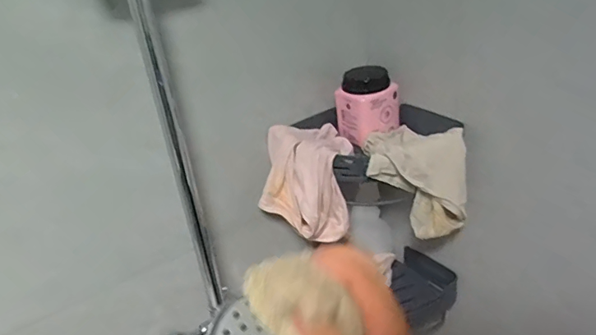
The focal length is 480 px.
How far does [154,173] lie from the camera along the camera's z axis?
658 mm

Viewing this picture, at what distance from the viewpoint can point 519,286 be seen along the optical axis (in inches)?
30.21

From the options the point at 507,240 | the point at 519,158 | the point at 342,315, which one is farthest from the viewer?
the point at 507,240

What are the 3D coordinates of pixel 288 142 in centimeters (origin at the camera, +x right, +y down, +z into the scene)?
(-1.5, -3.8, 73.6)

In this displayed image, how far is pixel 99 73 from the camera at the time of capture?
22.89 inches

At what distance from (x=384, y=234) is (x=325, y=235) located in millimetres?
239

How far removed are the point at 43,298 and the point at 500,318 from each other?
0.717m

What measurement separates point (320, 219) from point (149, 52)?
34.2 cm

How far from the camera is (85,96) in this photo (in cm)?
58.7

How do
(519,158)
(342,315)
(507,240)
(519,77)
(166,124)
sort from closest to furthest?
(342,315) < (519,77) < (166,124) < (519,158) < (507,240)

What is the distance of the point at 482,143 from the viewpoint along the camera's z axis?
2.203 ft

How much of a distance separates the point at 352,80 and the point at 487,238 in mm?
340

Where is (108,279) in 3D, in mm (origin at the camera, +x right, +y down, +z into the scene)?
(-273, 162, 693)

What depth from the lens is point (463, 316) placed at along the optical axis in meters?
0.852

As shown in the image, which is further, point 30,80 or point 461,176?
point 461,176

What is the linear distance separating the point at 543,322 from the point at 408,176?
34.6 cm

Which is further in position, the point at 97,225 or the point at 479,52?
the point at 97,225

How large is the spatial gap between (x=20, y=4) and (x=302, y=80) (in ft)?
1.415

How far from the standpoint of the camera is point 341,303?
11.74 inches

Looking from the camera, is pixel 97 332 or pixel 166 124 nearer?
pixel 166 124

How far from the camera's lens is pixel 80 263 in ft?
2.187

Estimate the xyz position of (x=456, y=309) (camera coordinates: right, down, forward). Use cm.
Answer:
(29.0, 26.1, 85.8)

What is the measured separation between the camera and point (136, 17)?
0.534 m
